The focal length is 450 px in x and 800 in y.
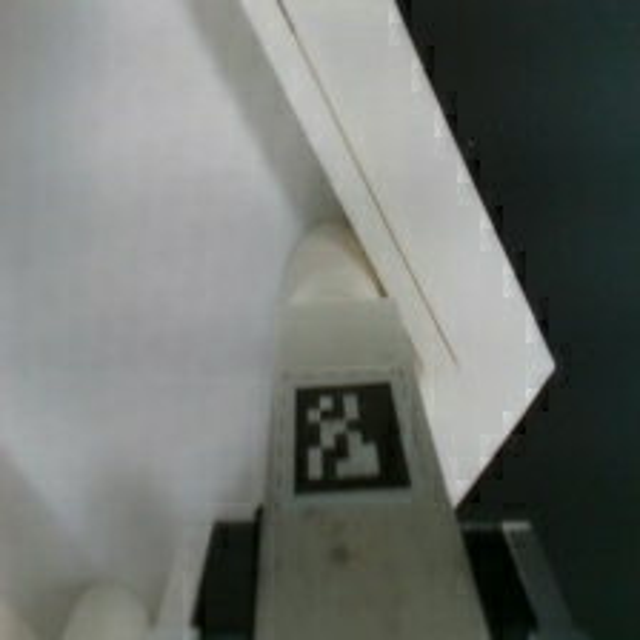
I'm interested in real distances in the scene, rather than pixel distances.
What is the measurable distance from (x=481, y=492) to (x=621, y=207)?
75mm

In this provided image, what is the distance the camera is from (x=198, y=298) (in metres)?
0.15

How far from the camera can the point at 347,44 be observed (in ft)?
0.37

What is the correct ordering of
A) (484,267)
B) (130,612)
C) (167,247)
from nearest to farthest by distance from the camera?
1. (484,267)
2. (167,247)
3. (130,612)

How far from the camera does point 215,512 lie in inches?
6.68

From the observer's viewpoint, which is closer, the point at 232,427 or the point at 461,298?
the point at 461,298

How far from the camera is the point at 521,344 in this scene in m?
0.13

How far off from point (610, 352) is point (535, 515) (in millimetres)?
44

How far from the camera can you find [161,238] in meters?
0.15

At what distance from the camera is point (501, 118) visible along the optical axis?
0.482ft

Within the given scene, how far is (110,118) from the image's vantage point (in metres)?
0.14

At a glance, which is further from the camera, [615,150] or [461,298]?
[615,150]

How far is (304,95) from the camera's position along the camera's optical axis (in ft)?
0.38

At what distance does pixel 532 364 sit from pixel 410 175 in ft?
0.16

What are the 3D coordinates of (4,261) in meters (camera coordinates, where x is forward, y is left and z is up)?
(0.147, 0.104, 0.010)

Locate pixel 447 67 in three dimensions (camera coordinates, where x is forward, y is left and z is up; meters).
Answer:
(0.143, -0.039, 0.044)

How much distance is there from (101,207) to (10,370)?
0.158ft

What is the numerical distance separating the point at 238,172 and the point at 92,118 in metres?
0.04

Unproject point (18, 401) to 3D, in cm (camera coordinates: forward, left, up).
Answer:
(15.7, 10.6, -1.7)

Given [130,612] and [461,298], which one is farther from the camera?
[130,612]

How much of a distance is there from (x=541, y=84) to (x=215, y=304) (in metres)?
0.11

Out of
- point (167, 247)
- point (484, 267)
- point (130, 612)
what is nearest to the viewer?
point (484, 267)

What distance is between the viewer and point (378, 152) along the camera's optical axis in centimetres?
11.9
